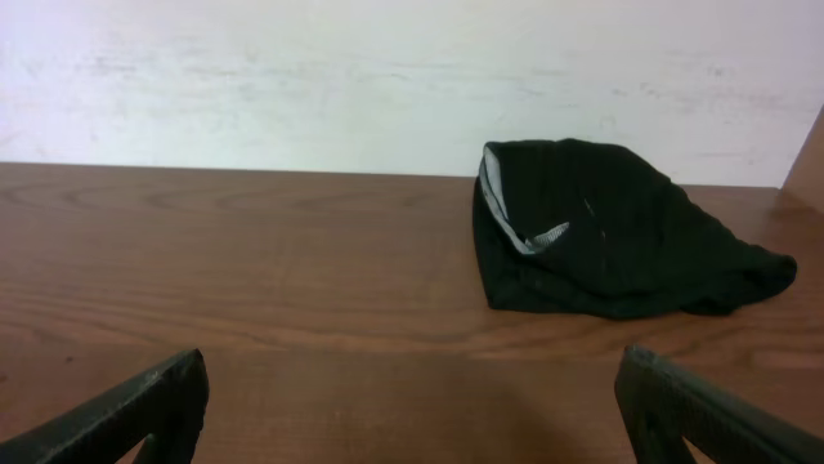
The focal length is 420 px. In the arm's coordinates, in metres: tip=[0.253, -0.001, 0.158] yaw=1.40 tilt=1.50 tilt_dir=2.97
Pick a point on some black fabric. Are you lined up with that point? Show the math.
Black fabric: at (645, 258)
Spot straight below the gripper: below the picture
Gap right in the picture ≈ 0.223 m
Gap up in the picture ≈ 0.267 m
Picture right, in the arm's axes = (cos(yaw), sin(yaw)) = (cos(1.40), sin(1.40)) = (0.170, 0.985)
Picture up, in the arm's axes = (-sin(yaw), cos(yaw)) = (-0.985, 0.170)
Move = gap right × picture right + gap up × picture up = 0.223 × (0.170, 0.985) + 0.267 × (-0.985, 0.170) = (-0.225, 0.265) m
New position = tip + move = (0.253, -0.001) + (-0.225, 0.265) = (0.028, 0.264) m
Length of the move = √((-0.225)² + 0.265²) = 0.348 m
Lined up (within 0.02 m)? 0.348 ≥ 0.02, so no
